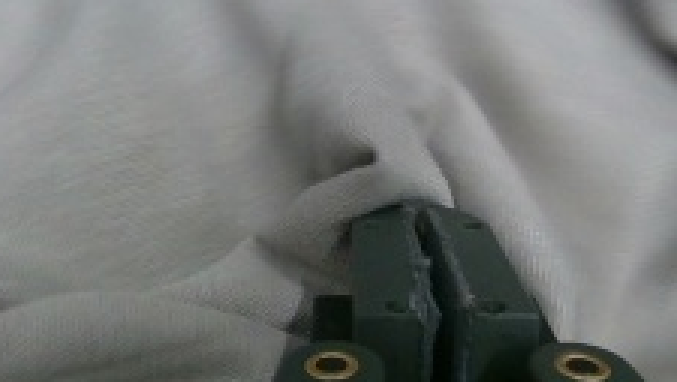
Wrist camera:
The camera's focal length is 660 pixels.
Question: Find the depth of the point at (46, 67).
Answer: roughly 5.1 in

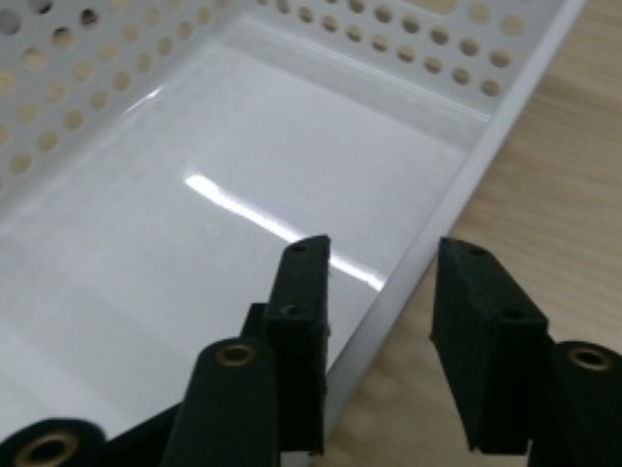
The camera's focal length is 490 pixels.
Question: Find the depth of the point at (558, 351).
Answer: roughly 2.7 in

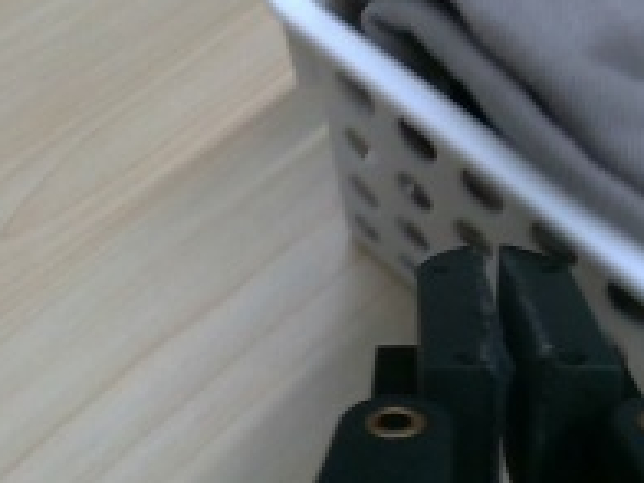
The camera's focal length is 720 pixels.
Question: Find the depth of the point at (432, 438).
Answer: roughly 2.6 in

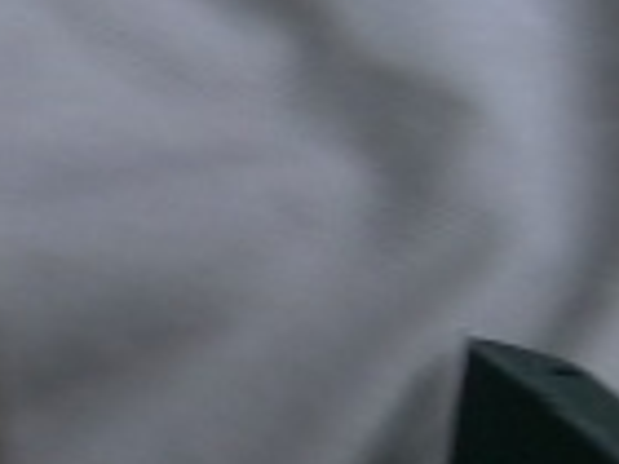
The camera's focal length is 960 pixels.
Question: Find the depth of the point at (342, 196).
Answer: roughly 6.2 in

